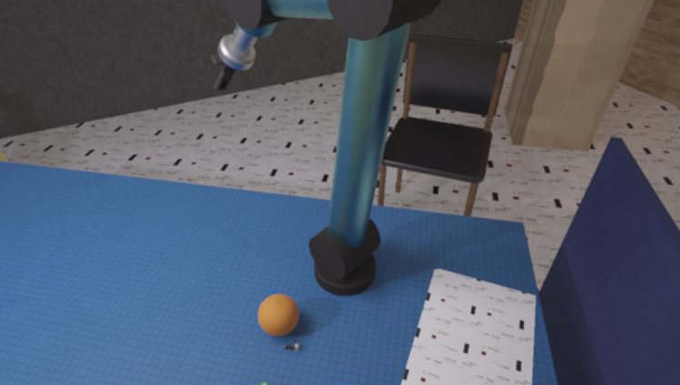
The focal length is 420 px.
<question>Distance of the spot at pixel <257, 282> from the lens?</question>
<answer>3.0ft.</answer>
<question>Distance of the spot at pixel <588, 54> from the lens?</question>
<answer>7.5ft.</answer>
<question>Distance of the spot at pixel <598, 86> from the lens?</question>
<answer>7.8ft.</answer>
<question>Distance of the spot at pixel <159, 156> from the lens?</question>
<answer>8.6ft.</answer>
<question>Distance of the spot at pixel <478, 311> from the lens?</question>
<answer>2.8ft.</answer>
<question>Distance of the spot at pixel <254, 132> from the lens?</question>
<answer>9.4ft.</answer>
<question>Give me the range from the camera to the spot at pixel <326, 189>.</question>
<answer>7.7ft.</answer>
